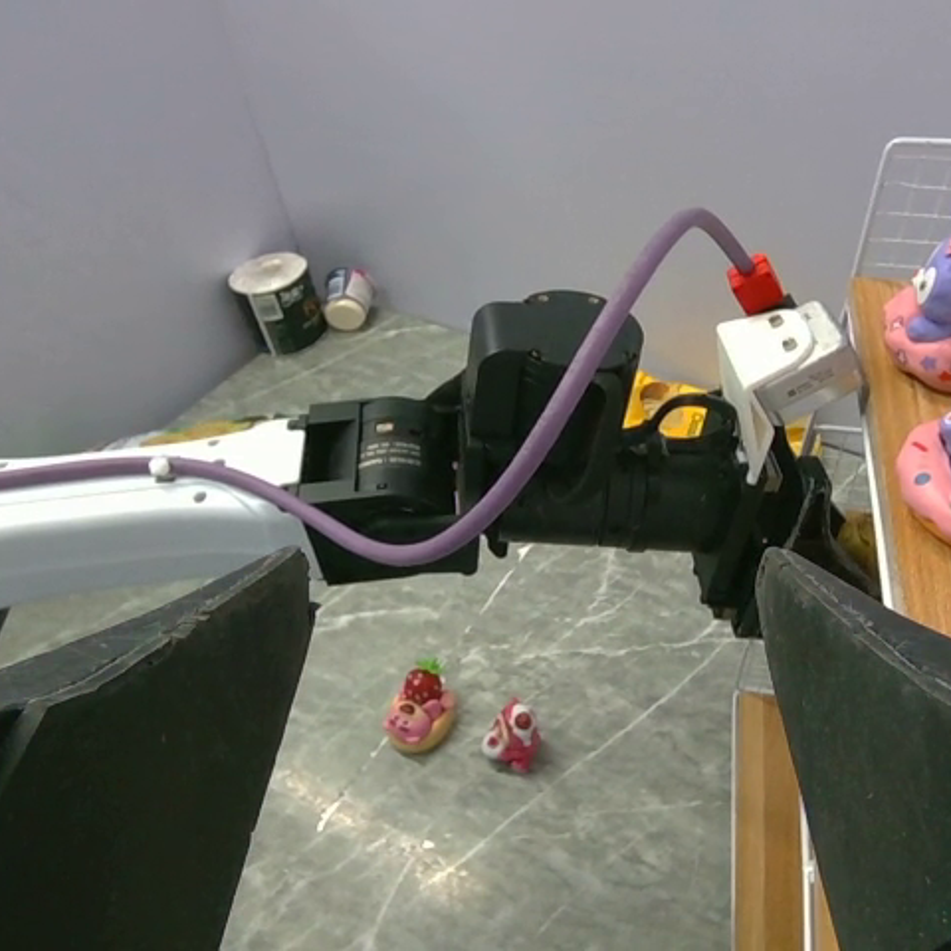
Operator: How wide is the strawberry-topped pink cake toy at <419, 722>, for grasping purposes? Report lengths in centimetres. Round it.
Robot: approx. 5cm
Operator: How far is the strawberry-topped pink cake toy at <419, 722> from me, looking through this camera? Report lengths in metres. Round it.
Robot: approx. 0.64m
